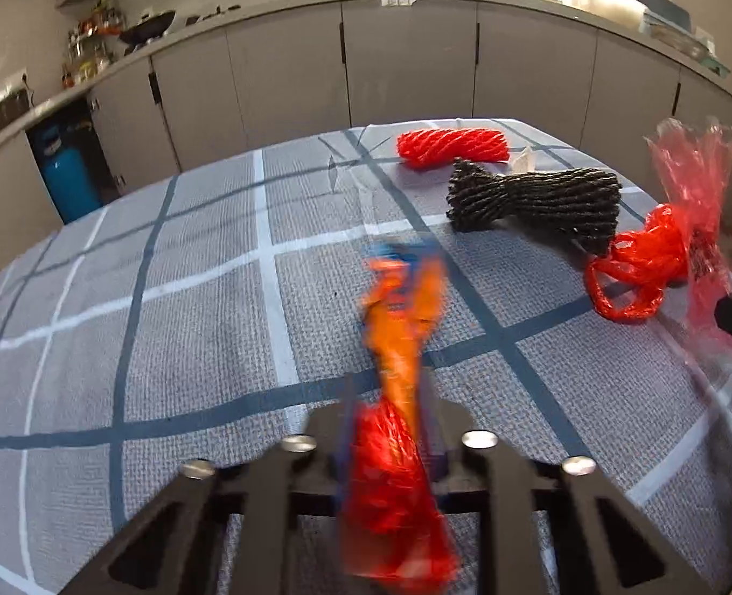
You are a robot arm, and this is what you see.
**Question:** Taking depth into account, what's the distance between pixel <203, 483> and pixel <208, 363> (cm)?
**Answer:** 10.5 centimetres

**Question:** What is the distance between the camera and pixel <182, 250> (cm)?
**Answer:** 22.8 centimetres

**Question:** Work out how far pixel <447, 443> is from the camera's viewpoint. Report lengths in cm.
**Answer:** 7.8 centimetres

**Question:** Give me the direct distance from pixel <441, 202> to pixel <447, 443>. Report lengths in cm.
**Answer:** 20.1 centimetres

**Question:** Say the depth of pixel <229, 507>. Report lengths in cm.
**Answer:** 6.4 centimetres

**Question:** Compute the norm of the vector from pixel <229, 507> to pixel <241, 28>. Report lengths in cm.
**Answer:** 129.9 centimetres

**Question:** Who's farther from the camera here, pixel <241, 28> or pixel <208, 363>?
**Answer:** pixel <241, 28>

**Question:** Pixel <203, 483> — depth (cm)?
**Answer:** 6.1 centimetres

